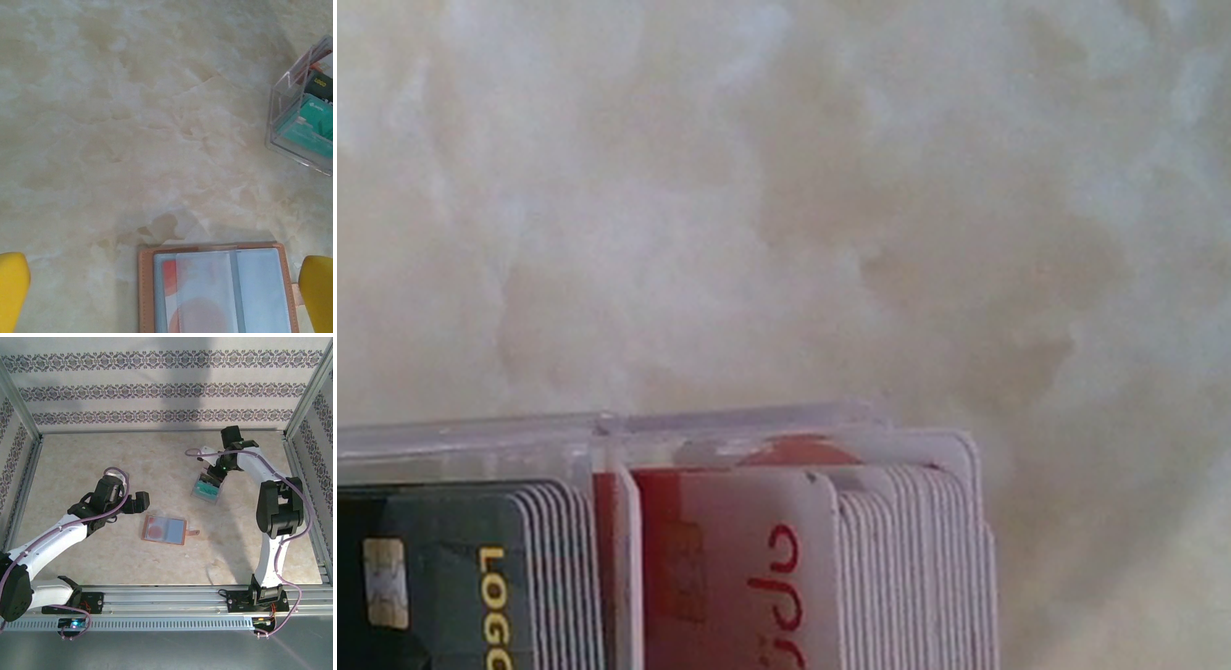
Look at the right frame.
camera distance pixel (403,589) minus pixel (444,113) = -2 in
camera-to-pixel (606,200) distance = 7 in
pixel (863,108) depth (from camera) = 7 in
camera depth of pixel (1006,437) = 7 in
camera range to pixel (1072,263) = 8 in
